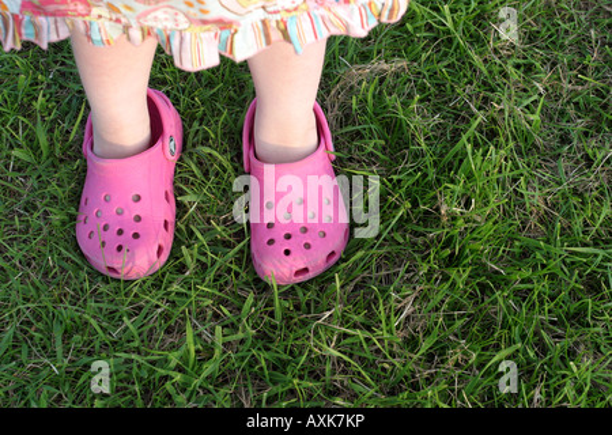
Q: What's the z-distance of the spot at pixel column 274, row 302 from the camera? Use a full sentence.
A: The camera sees the spot at pixel column 274, row 302 at a depth of 28.6 inches.
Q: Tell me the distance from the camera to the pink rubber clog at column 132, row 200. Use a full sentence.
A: The pink rubber clog at column 132, row 200 sits 28.8 inches from the camera.
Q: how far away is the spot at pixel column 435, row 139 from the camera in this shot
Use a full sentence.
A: Along the camera's viewing axis, the spot at pixel column 435, row 139 is 31.7 inches out.
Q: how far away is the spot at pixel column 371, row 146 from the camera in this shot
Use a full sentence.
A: As far as I can tell, the spot at pixel column 371, row 146 is 31.0 inches from the camera.
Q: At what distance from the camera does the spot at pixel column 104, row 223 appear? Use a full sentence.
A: Seen from the camera, the spot at pixel column 104, row 223 lies at a depth of 28.8 inches.
